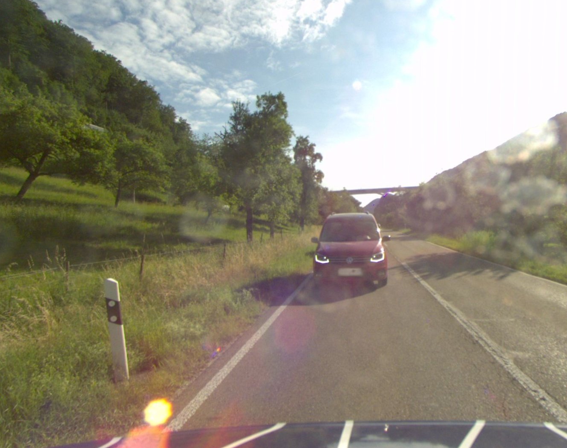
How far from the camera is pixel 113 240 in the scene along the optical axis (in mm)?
19476

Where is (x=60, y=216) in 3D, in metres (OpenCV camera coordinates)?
(-9.90, -0.31, 19.92)

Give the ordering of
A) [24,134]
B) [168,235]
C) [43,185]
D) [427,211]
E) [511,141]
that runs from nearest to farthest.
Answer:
[511,141] < [168,235] < [24,134] < [43,185] < [427,211]

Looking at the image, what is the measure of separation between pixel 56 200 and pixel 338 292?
2522cm

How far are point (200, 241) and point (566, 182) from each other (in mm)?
19118

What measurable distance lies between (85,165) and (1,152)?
509cm

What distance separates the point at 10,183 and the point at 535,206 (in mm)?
35757

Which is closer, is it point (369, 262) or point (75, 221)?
point (369, 262)

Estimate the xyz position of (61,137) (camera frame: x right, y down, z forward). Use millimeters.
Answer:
(-11744, -4705, 23789)

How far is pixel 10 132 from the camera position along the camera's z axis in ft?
75.6

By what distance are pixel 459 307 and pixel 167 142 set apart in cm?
3901

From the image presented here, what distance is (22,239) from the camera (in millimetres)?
16963

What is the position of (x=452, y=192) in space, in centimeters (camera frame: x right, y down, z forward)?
(1790, -326, 3833)

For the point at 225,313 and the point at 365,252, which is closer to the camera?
the point at 225,313

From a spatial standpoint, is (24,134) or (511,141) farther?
(24,134)

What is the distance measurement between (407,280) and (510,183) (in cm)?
1136

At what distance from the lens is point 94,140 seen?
2465 cm

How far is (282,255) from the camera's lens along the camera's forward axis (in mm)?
17434

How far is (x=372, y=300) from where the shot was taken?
7910 millimetres

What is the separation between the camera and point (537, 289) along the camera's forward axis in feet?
25.4

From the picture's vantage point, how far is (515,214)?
56.6 feet

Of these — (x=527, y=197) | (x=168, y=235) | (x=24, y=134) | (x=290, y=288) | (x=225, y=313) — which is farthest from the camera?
(x=24, y=134)

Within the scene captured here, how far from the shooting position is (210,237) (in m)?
25.0
